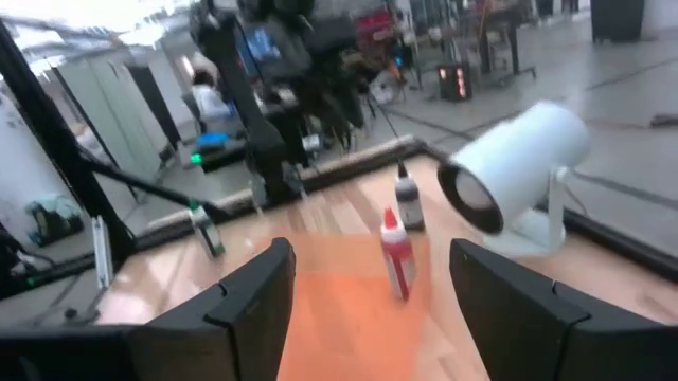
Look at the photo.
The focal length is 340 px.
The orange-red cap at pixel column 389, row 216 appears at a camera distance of 39 cm.
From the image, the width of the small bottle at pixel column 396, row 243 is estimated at 3 cm.
